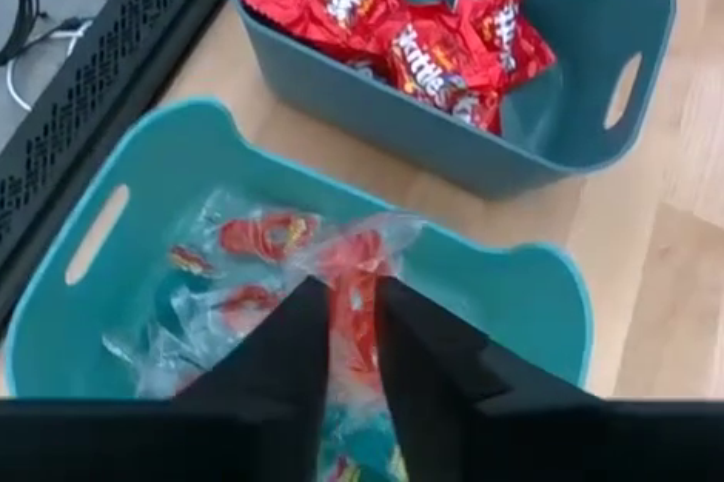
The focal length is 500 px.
Would you need to add to the red candy packet at pixel (493, 26)'s x-coordinate to reach the centre's x?
no
Would a gripper entering from the left border of the photo reach the darker teal bin at pixel (604, 17) sooner than one entering from the right border?
no
